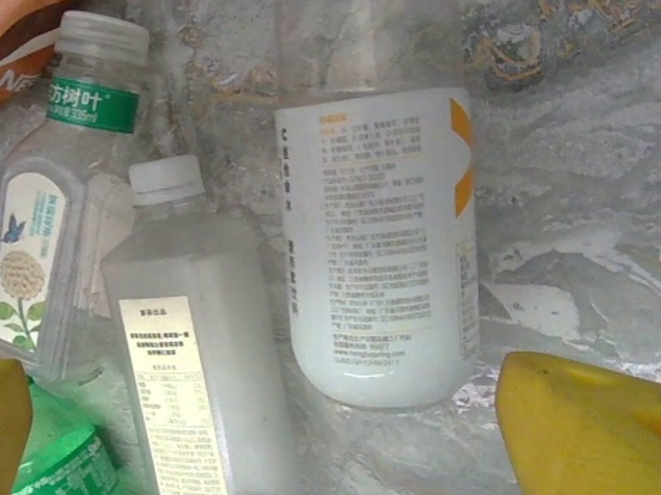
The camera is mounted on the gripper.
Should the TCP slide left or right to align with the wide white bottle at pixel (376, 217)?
right
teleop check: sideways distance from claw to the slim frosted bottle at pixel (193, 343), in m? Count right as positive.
-0.026
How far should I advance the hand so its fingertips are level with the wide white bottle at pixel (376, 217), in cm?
7.6
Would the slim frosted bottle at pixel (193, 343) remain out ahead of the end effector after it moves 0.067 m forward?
Yes.
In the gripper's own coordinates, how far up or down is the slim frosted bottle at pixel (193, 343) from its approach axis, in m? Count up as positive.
-0.077
